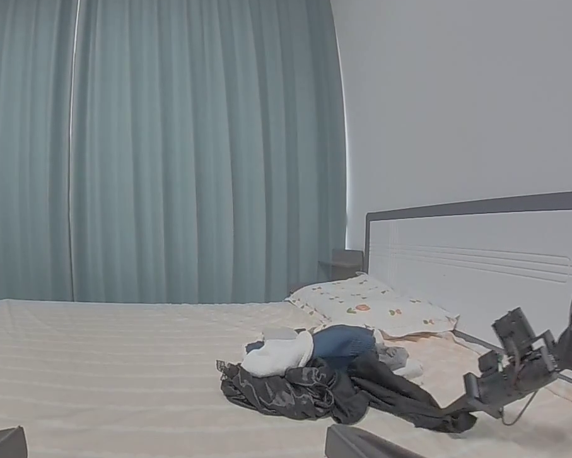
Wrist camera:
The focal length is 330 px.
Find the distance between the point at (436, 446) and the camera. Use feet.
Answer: ~1.6 feet
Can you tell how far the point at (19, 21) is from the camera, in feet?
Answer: ~5.2 feet
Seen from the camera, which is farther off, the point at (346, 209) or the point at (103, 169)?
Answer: the point at (346, 209)
